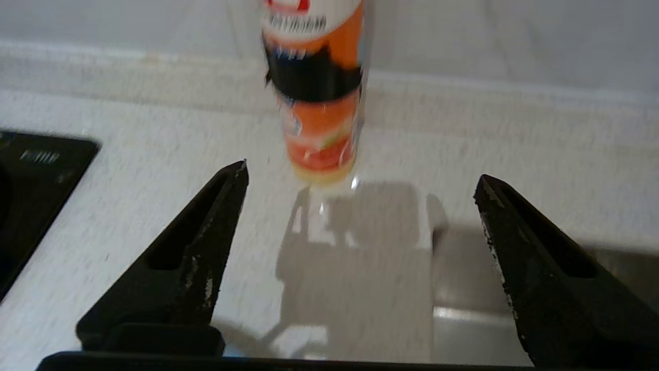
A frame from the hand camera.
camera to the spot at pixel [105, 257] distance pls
25.0 cm
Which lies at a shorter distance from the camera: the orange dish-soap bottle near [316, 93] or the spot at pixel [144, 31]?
The orange dish-soap bottle near [316, 93]
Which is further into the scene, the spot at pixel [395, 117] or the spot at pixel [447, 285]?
The spot at pixel [395, 117]
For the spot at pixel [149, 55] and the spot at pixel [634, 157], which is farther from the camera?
The spot at pixel [149, 55]
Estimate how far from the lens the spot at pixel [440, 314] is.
22.9 cm
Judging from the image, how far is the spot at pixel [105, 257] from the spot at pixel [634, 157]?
44.2 cm
